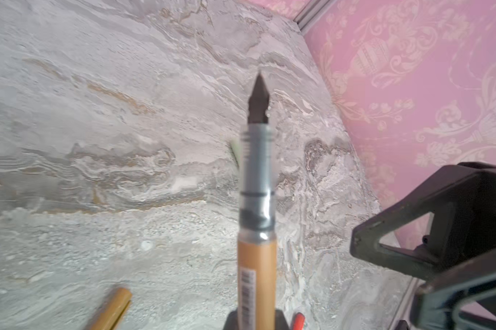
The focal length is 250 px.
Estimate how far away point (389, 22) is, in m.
0.598
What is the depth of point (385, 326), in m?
0.468
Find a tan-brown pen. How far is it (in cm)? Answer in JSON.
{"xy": [256, 184], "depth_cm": 6.6}
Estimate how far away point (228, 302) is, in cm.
28.6
